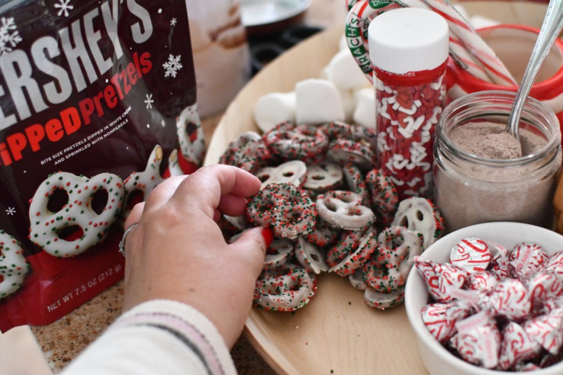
the white marshmallow seen at x=318, y=101 est. width: 3 cm
the sprinkles bottle_width: 4 cm
estimated width of the white bottle cap: 4 cm
the white bottle cap depth estimate: 49 cm
longest extent of the sprinkles bottle: 11 cm
closer to camera (the white marshmallow seen at x=318, y=101 vs the sprinkles bottle): the sprinkles bottle
